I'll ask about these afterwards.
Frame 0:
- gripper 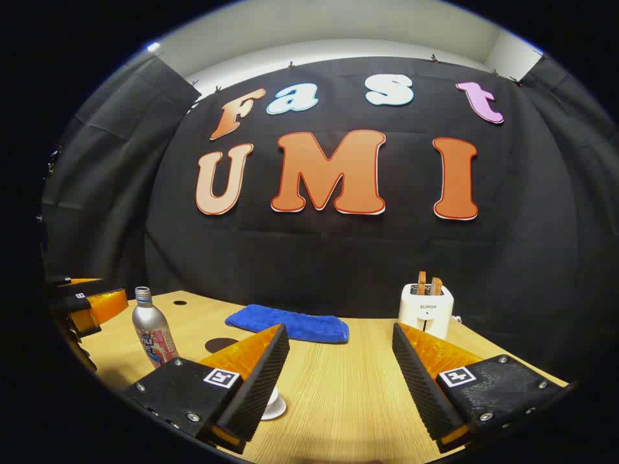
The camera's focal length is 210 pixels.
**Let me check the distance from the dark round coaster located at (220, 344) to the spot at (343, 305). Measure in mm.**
About 388 mm

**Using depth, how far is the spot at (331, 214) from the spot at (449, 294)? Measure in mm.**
About 402 mm

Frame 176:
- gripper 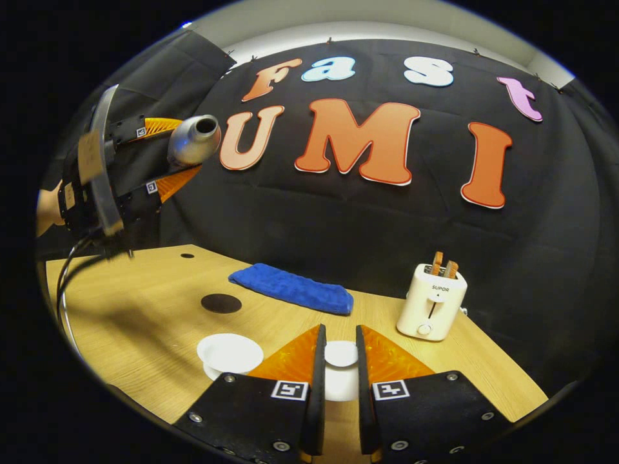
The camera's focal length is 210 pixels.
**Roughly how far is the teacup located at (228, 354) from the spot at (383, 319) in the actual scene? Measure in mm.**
About 382 mm

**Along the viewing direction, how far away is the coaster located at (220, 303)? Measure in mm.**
About 417 mm

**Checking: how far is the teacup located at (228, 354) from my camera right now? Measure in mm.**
About 195 mm

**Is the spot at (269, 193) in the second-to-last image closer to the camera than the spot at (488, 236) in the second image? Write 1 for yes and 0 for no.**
0

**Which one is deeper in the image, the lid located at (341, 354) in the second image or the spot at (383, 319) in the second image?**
The spot at (383, 319) in the second image

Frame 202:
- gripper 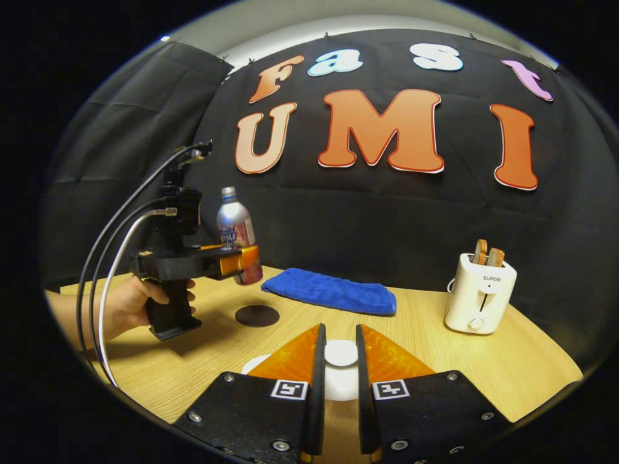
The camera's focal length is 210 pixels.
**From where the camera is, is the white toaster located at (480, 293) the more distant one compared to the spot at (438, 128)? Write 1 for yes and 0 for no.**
0

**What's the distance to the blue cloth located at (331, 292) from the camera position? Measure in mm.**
About 506 mm

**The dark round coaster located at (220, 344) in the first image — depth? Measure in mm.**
About 395 mm

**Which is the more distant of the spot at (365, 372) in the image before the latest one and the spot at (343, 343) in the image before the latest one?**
The spot at (343, 343) in the image before the latest one

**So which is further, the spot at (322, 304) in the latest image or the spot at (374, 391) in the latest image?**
The spot at (322, 304) in the latest image

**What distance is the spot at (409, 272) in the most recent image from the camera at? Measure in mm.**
About 520 mm

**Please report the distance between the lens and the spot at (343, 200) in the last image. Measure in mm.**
About 576 mm

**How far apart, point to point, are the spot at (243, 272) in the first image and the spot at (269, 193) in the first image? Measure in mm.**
About 324 mm

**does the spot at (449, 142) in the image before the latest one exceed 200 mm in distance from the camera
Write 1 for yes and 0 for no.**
1

